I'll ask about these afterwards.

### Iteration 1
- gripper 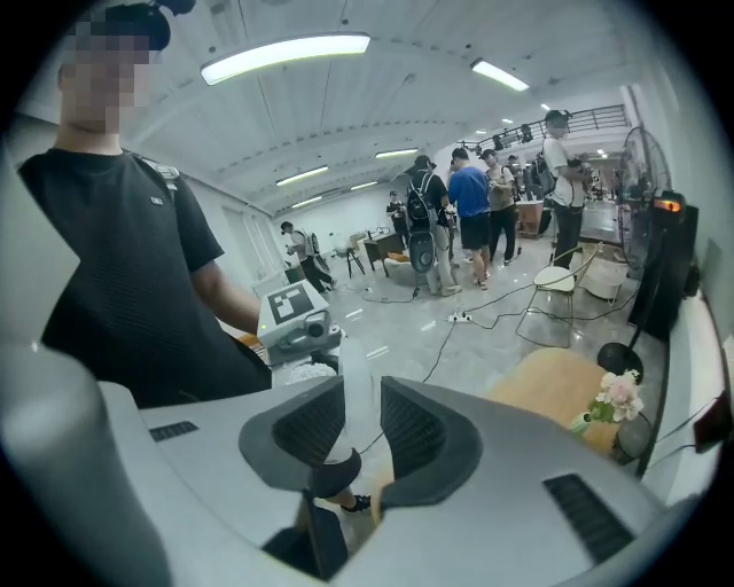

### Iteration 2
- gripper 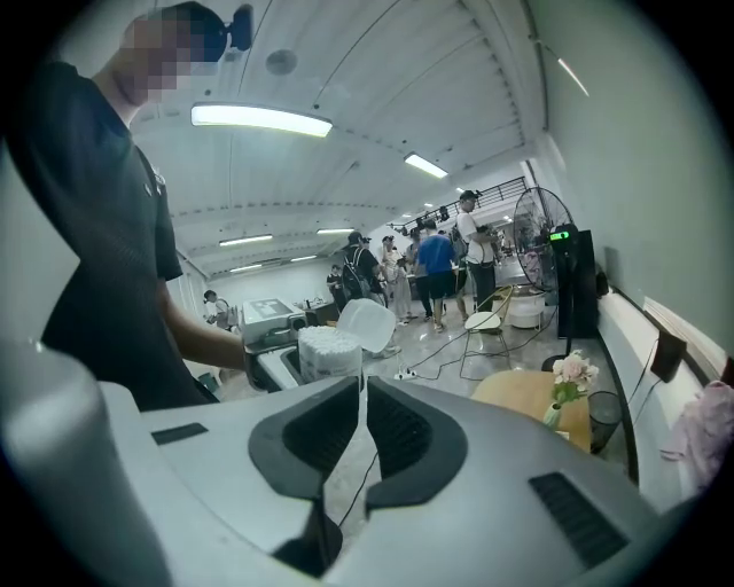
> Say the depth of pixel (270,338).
20 centimeters
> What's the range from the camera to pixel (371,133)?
184 centimeters
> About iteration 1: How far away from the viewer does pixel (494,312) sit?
151 centimeters
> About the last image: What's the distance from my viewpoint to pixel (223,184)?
186 centimeters
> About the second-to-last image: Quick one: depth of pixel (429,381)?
116 centimeters
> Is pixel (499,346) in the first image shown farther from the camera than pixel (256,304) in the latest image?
yes
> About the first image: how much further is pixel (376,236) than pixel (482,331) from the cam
196 centimeters
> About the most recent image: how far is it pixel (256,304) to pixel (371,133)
268 centimeters
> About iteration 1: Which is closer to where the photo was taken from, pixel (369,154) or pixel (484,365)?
pixel (484,365)
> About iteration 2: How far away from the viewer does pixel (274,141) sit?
155 centimeters
